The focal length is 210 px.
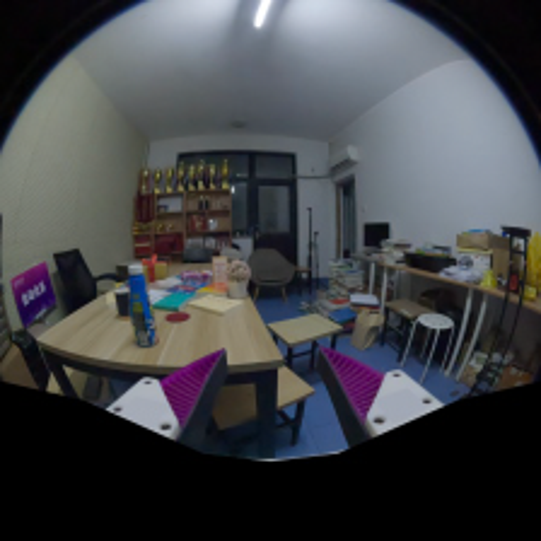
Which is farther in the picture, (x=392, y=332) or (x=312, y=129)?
(x=312, y=129)

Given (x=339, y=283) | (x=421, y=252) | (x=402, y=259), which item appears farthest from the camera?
(x=339, y=283)

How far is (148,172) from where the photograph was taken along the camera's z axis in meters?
3.059

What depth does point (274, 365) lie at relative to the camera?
1.537 feet

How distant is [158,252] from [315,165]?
3.455 metres

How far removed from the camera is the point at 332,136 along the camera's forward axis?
350.7 centimetres

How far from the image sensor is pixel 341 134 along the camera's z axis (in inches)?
127.76

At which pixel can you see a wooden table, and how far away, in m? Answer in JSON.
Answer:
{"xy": [109, 334], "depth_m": 0.491}

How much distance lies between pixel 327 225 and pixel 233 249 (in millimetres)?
2063

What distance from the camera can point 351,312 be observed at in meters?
2.066

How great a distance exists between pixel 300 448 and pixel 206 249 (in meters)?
2.605

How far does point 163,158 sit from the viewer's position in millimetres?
3214

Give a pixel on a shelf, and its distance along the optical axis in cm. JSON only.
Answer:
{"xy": [189, 213], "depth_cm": 336.3}

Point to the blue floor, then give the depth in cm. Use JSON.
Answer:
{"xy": [327, 411], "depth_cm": 106.9}

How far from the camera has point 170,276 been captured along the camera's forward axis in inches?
52.22

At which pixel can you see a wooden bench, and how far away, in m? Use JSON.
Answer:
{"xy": [310, 329], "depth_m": 1.273}

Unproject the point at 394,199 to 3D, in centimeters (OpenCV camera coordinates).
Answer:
(155.0, -88.2, 222.4)

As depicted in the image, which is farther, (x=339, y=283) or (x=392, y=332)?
(x=339, y=283)

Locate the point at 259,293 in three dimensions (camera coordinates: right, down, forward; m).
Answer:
(-0.213, 0.420, 3.659)

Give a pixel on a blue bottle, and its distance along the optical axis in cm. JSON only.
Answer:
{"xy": [141, 307], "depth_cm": 46.1}

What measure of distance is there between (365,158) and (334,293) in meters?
2.128

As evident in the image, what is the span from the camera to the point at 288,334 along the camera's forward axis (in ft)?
3.962

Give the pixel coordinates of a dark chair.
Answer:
(78, 278)
